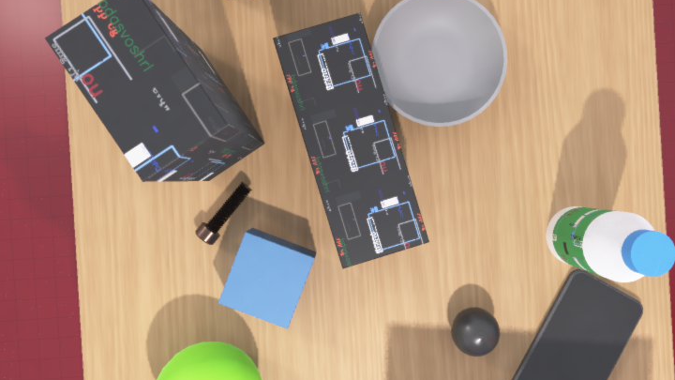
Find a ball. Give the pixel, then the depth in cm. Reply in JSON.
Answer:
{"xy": [475, 331], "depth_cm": 47.0}

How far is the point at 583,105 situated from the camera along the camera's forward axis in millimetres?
506

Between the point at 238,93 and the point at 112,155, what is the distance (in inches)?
4.65

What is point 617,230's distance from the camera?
1.327ft

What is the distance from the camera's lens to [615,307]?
50.1 cm

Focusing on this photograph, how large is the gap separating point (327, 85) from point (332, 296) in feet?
0.623

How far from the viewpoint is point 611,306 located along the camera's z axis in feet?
1.643

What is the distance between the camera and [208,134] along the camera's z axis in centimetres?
33.2

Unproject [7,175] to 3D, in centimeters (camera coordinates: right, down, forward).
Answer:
(-61.2, -2.7, 112.7)

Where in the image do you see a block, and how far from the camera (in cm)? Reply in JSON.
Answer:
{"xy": [267, 278], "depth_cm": 46.8}

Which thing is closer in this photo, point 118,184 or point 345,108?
point 345,108

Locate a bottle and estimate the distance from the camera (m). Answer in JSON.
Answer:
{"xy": [609, 243], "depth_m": 0.405}

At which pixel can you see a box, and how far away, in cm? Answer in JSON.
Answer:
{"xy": [351, 140], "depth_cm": 41.1}

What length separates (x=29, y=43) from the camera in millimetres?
1122

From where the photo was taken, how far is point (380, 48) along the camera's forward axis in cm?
48.4

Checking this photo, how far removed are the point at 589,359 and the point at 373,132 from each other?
0.918ft

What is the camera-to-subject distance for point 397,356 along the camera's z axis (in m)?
0.510

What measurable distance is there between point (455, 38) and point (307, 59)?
6.15 inches

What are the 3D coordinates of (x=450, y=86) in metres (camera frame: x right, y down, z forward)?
(0.096, -0.088, 0.502)

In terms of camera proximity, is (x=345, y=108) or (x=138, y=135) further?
(x=345, y=108)

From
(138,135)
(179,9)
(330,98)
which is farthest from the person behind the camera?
(179,9)
